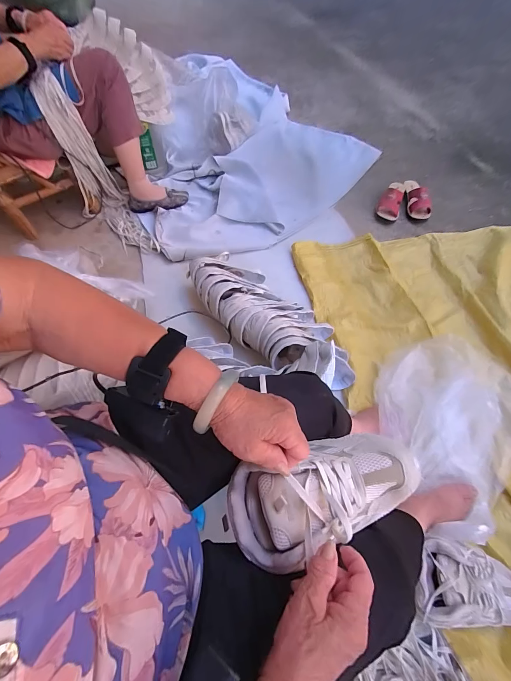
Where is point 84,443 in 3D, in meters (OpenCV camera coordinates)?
(-0.163, 0.098, 0.290)

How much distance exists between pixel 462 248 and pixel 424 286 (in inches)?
9.30

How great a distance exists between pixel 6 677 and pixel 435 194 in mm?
1575

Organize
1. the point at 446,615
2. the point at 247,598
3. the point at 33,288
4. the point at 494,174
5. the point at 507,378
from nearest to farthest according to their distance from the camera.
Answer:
the point at 33,288 → the point at 247,598 → the point at 446,615 → the point at 507,378 → the point at 494,174

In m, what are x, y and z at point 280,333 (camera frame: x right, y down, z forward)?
(0.062, -0.018, 0.762)

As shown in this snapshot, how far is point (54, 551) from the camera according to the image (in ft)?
0.595

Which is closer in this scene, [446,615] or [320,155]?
[446,615]

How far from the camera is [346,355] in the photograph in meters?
0.822

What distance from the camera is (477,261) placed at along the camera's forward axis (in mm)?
1037

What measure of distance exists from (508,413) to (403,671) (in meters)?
0.575

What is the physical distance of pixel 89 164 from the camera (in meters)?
1.047

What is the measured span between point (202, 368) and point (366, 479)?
0.236 metres

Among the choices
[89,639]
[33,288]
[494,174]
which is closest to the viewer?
[89,639]

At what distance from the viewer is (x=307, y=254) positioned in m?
1.056

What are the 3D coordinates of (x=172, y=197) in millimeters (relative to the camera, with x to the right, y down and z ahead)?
(-320, -552, 1176)

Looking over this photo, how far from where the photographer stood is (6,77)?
76.9cm

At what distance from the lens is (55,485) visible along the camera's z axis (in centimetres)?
19.5

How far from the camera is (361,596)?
10.13 inches

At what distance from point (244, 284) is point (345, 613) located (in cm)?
72.8

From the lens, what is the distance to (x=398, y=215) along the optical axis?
1168 millimetres

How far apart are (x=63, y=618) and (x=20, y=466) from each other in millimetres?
89

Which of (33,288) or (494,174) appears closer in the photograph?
(33,288)
